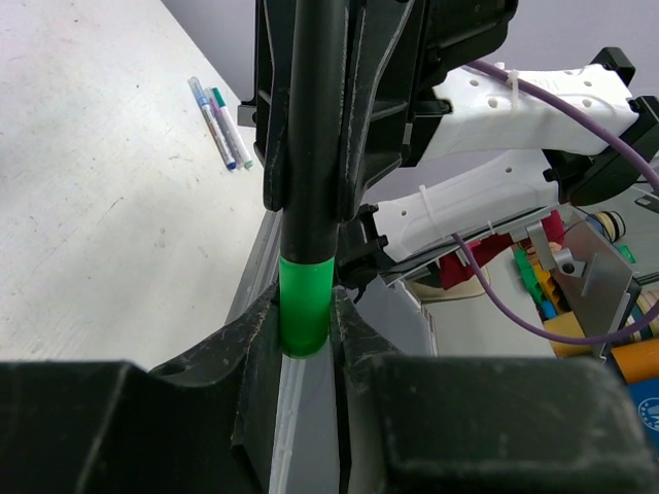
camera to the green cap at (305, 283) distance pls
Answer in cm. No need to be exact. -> Roughly 12 cm
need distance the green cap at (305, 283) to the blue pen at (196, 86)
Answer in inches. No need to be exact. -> Roughly 20 in
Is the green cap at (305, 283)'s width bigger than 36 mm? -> No
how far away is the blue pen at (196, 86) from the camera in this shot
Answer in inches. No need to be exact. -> Roughly 21 in
